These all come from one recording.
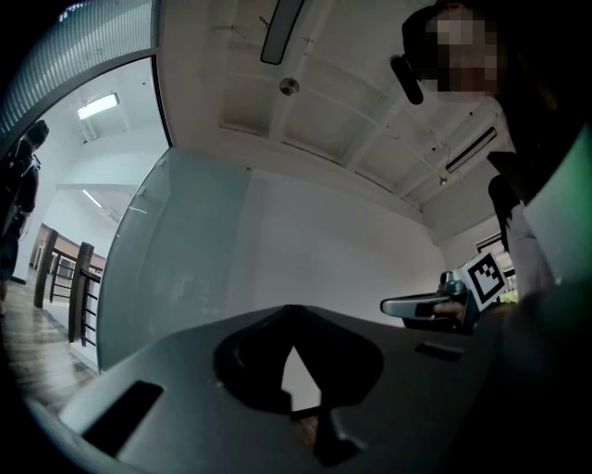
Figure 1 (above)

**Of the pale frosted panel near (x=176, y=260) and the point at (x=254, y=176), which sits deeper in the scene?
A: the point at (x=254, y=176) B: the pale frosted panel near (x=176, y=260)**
A

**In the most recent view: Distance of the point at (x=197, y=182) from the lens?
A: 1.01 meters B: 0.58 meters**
A

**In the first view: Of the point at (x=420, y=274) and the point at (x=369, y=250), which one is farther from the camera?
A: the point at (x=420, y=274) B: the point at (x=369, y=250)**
A

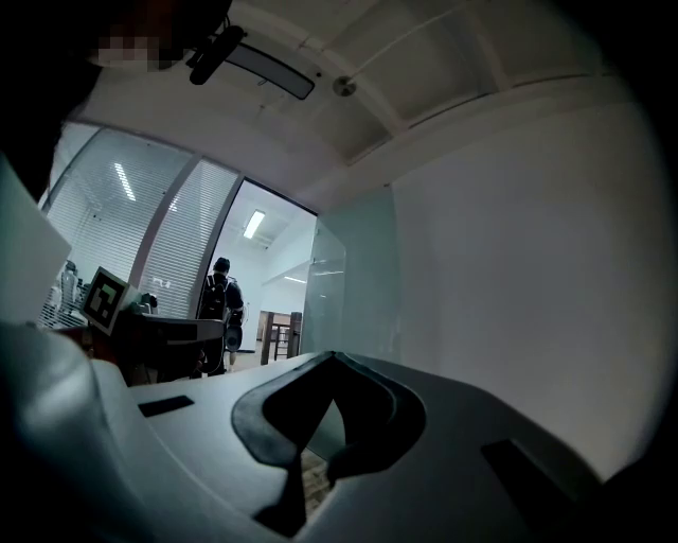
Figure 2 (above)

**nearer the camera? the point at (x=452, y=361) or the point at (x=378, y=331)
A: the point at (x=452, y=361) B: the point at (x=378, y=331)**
A

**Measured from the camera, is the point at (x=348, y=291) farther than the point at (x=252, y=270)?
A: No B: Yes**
A

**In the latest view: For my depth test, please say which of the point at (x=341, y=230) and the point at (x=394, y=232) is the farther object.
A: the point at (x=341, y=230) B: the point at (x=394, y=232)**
A

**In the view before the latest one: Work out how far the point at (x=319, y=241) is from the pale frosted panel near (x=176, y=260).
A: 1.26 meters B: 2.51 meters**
A

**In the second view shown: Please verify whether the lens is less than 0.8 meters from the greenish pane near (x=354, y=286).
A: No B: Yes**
A

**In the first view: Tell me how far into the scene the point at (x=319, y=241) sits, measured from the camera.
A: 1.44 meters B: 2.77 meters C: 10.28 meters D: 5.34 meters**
A

